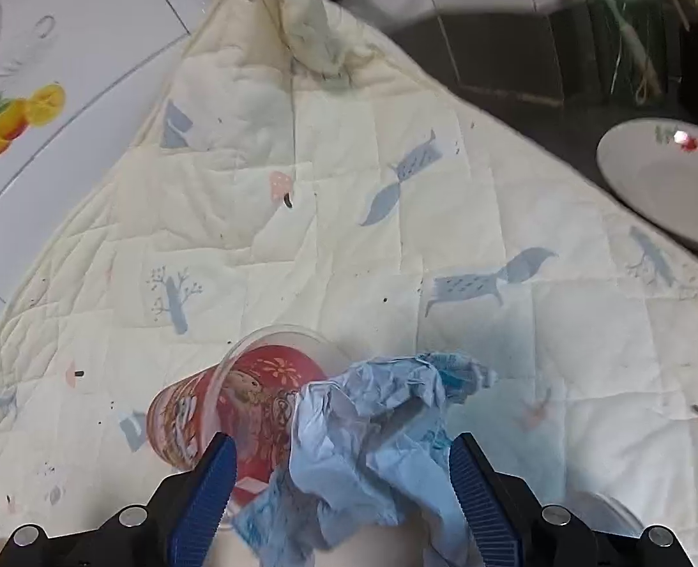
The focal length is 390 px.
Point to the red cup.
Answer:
(239, 410)

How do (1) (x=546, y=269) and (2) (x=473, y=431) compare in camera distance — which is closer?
(2) (x=473, y=431)

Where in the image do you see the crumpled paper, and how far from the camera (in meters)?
(373, 448), 0.135 meters

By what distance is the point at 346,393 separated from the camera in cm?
14.2

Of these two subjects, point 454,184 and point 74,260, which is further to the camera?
point 74,260

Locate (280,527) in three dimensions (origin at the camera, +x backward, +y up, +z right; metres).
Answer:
(-0.122, -0.088, -0.025)

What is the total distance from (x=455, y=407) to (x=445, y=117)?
0.222m

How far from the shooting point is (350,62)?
0.295 m

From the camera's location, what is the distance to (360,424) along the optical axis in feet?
0.457

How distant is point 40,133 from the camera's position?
0.268 m

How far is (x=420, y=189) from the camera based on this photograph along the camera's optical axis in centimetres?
28.7

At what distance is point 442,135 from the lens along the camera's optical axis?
289mm

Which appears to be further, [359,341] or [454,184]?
[454,184]

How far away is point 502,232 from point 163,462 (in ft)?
0.971

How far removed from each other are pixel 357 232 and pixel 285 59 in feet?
0.488

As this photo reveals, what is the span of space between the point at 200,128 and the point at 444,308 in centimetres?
21.9

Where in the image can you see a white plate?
[692, 193]

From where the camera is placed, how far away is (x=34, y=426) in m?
0.302

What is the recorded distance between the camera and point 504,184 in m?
0.260

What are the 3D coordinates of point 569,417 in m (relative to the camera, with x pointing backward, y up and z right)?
(-0.171, -0.065, 0.114)
